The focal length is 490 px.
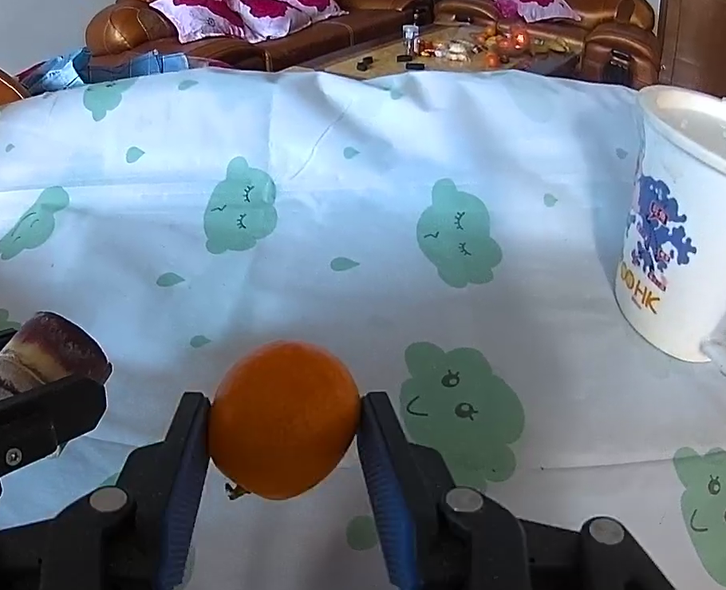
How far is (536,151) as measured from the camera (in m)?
0.26

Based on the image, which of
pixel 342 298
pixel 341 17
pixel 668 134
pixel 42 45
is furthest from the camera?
pixel 341 17

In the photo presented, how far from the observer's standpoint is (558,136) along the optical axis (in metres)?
0.26

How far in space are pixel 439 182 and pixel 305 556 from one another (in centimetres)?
20.0

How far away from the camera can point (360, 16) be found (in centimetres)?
269.2

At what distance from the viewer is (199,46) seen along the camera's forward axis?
181.6 centimetres

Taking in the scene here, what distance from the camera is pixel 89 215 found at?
26.7 cm

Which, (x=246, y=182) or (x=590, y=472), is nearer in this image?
(x=590, y=472)

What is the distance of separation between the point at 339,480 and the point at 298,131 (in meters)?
0.20

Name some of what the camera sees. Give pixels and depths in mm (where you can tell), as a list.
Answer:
- white printed mug [707, 240]
- orange [285, 417]: 106 mm

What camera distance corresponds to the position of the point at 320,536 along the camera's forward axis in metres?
0.14

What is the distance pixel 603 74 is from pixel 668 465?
302.8 centimetres

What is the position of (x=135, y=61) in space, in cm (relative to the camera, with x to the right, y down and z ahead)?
(-70.8, -75.8, 132.0)

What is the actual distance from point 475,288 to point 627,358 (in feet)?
0.26

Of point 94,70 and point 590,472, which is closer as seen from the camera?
point 590,472

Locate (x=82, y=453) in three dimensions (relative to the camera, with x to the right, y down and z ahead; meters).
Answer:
(-0.101, 0.060, 0.153)

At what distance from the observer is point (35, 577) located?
2.20 inches

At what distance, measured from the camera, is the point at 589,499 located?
0.472ft
